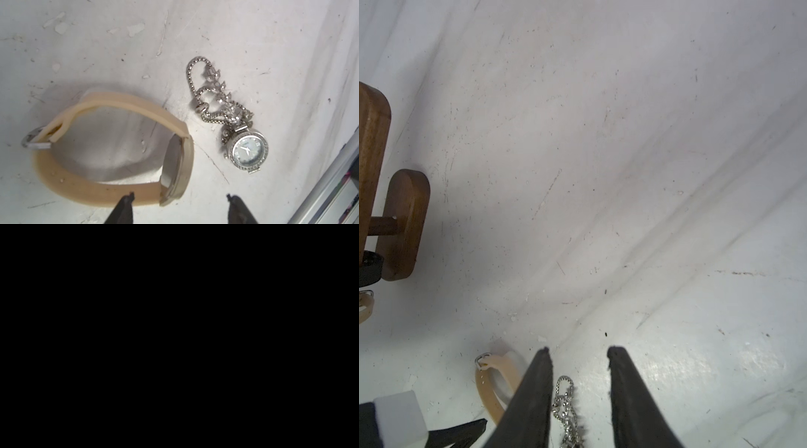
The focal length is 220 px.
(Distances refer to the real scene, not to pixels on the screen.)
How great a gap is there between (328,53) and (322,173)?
0.095 metres

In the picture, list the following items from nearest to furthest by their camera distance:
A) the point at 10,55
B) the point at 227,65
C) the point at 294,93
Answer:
the point at 10,55 < the point at 227,65 < the point at 294,93

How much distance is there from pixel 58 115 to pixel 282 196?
0.168 m

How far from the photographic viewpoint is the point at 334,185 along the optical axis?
201 mm

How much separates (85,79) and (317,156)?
0.182 m

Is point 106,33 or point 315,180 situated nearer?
point 106,33

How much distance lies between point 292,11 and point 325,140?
10.3 cm

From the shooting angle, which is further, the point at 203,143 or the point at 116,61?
the point at 203,143

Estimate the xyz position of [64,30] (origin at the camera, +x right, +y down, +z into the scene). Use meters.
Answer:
(-0.057, -0.038, 0.107)

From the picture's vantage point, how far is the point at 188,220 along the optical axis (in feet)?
0.518

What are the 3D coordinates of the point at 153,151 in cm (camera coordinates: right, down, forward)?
(-1.6, 2.1, 13.8)

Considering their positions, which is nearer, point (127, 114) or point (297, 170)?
point (127, 114)

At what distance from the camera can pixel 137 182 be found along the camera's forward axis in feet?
0.457

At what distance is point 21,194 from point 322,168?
0.696 ft

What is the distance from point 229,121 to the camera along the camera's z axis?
0.476ft

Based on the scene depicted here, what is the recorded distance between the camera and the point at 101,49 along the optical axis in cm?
11.4

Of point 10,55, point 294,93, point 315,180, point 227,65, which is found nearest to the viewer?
point 10,55

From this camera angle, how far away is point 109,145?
128 millimetres

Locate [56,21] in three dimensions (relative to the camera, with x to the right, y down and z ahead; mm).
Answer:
(-60, -42, 105)

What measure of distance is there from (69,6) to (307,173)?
0.663ft

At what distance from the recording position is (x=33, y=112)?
11.2cm

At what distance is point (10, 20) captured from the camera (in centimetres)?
9.9

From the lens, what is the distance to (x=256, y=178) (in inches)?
6.64
